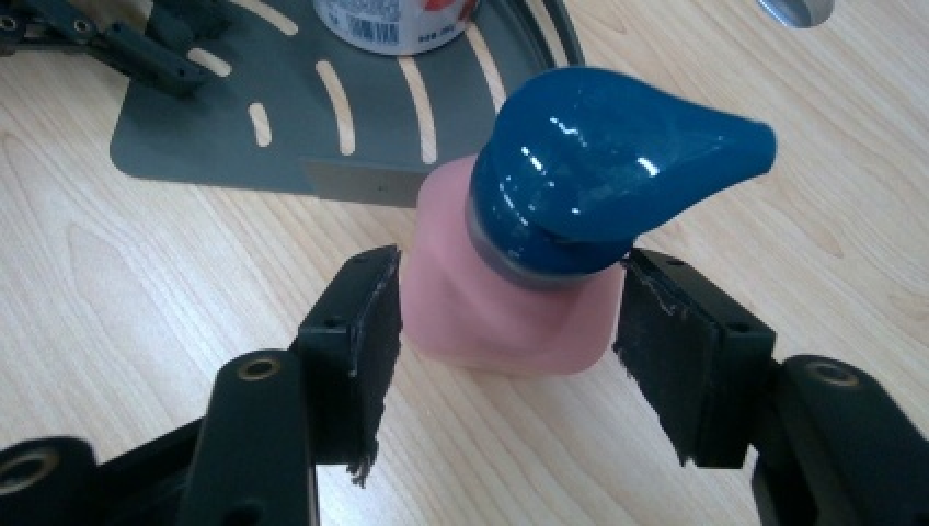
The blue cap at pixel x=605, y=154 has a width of 3.3cm.
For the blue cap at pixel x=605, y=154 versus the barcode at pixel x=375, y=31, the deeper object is the barcode.
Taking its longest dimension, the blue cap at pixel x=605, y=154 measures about 4.7cm.
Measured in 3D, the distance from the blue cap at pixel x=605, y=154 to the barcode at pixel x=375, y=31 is 18.4cm.
